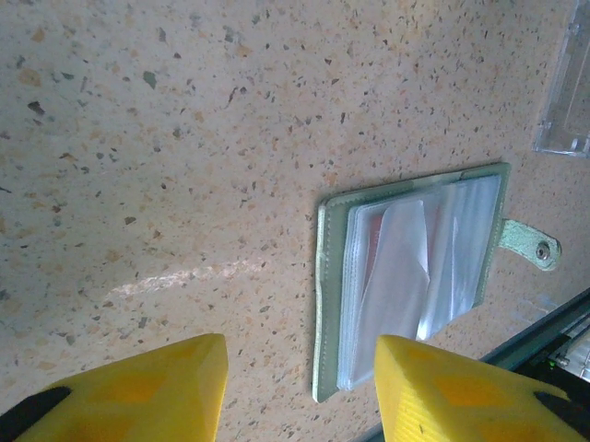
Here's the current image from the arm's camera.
The distance from the camera to the spot at (153, 37) is 9.4 cm.
The z-distance from the camera to the spot at (204, 109) is 10.8 cm.
The spot at (432, 253) sits deeper in the scene than the spot at (395, 92), by 3.4 cm.
